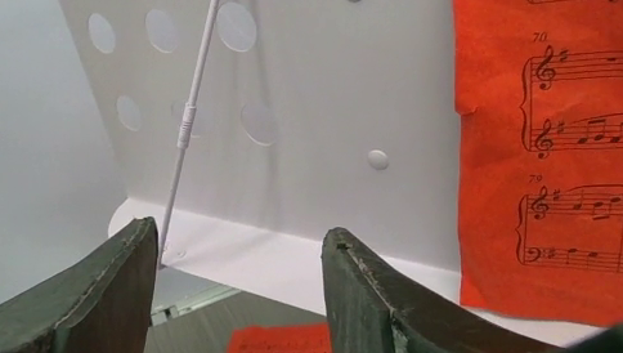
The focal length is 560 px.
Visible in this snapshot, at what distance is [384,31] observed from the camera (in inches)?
7.50

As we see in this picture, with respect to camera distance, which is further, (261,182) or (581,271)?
(261,182)

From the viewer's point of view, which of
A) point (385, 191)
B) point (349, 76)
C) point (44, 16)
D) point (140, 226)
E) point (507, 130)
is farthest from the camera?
point (44, 16)

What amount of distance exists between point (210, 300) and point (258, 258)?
1.983 ft

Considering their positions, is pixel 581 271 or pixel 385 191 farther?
pixel 385 191

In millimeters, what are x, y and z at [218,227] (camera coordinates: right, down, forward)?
(-50, 27, 288)

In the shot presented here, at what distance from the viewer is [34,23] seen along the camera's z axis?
0.605 meters

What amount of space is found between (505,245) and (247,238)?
5.00 inches

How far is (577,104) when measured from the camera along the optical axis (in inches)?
6.51

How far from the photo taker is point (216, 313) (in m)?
0.798

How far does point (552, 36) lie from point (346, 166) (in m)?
0.095

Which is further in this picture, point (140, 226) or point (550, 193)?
point (550, 193)

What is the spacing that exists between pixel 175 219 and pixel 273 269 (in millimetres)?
75

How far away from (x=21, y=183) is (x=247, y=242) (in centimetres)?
53.9

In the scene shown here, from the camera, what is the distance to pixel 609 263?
0.609 feet

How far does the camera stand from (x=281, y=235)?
27.3 centimetres

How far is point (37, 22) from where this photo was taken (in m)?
0.606

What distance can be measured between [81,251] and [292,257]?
614mm

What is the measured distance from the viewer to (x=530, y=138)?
17.4 centimetres

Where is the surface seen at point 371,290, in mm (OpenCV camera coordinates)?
(10, 20, 99)

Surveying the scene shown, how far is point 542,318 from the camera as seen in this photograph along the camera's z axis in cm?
20.4

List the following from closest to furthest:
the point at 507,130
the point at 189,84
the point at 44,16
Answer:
the point at 507,130, the point at 189,84, the point at 44,16

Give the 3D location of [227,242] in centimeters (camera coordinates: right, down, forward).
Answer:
(-4.3, 3.3, 27.8)
